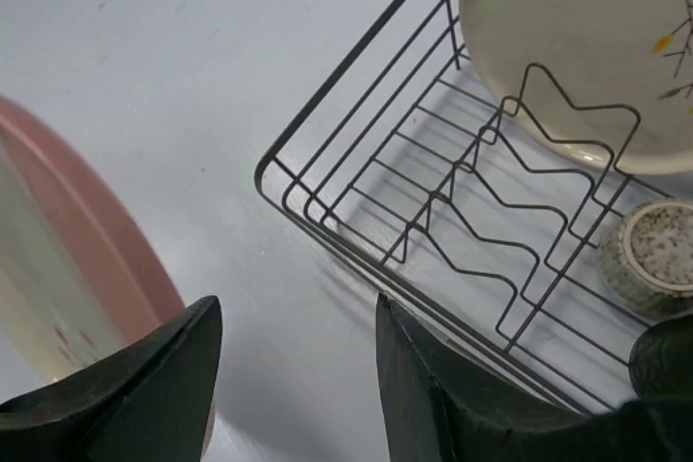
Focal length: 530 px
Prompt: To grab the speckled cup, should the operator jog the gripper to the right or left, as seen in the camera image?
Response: right

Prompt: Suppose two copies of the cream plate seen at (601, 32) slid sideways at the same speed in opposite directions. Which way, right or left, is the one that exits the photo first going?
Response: right

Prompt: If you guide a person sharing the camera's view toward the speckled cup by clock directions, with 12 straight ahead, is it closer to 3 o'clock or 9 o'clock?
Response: 3 o'clock

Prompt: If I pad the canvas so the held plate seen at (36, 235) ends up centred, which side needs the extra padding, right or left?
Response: left

